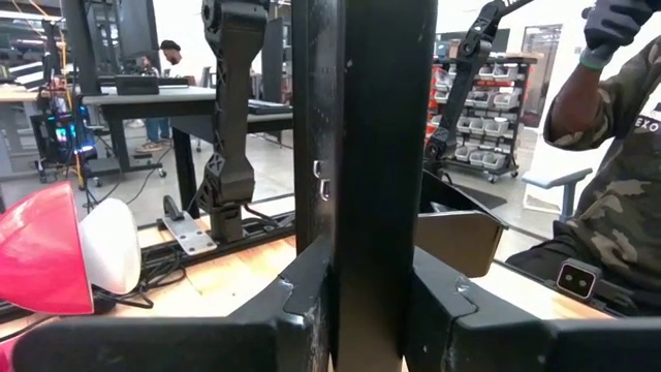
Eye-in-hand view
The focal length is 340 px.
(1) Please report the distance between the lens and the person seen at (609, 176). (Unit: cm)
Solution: 61.8 centimeters
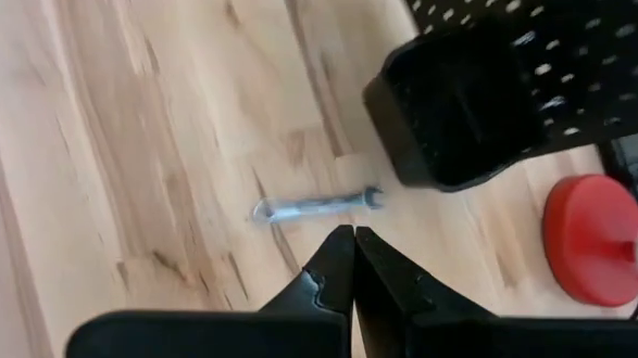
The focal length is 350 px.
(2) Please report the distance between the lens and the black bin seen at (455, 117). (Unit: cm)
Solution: 31.1 centimeters
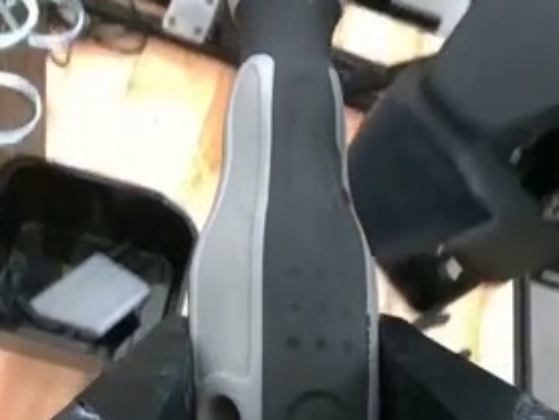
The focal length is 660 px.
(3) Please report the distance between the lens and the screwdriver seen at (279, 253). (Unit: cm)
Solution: 9.0 centimeters
